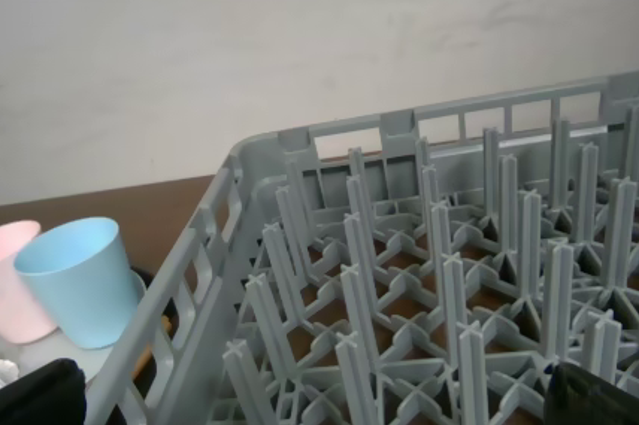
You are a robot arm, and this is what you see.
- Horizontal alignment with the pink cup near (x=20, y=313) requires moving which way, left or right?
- left
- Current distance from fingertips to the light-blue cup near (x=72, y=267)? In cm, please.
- 28.7 cm
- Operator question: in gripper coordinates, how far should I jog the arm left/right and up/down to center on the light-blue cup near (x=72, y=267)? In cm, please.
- left: 16.6 cm / down: 10.3 cm
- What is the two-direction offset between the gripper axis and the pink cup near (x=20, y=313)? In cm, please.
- left: 23.6 cm / down: 16.6 cm
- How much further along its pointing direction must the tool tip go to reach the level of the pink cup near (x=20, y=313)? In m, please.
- 0.243 m
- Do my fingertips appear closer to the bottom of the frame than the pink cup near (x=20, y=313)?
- yes
